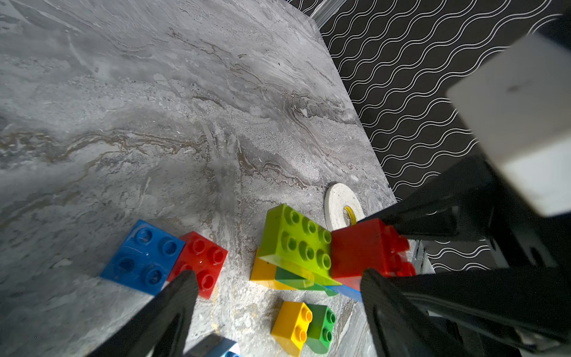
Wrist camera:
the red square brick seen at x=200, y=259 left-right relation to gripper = Left
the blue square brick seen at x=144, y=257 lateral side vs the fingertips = Left
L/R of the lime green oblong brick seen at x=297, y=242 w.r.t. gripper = Right
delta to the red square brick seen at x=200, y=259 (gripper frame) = 5.6 cm to the left, 2.7 cm down, 3.5 cm forward
